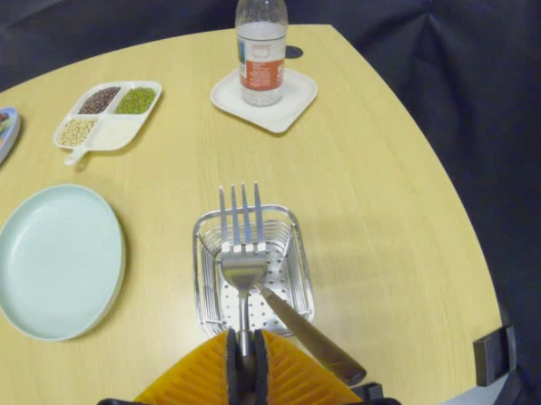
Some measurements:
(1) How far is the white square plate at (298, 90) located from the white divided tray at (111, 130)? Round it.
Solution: around 0.30 metres
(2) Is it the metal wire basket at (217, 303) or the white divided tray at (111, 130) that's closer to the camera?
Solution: the metal wire basket
